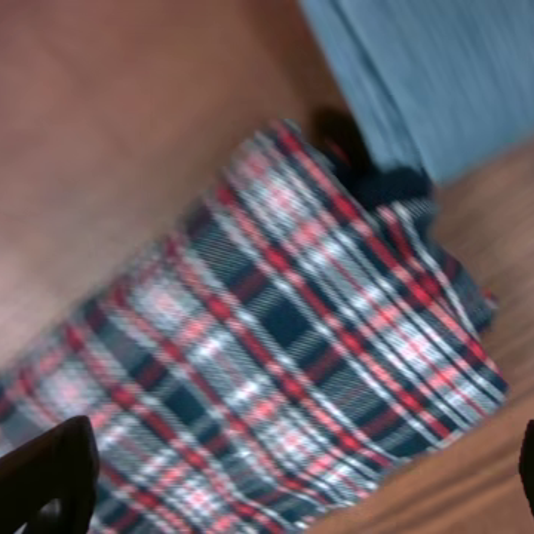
Input: Does the plaid cloth at [270, 364] lie left or right of the jaws?
A: right B: left
Output: B
Input: Checking: how far is the plaid cloth at [270, 364] from my camera right now?
A: 484 mm B: 327 mm C: 148 mm D: 220 mm
Output: D
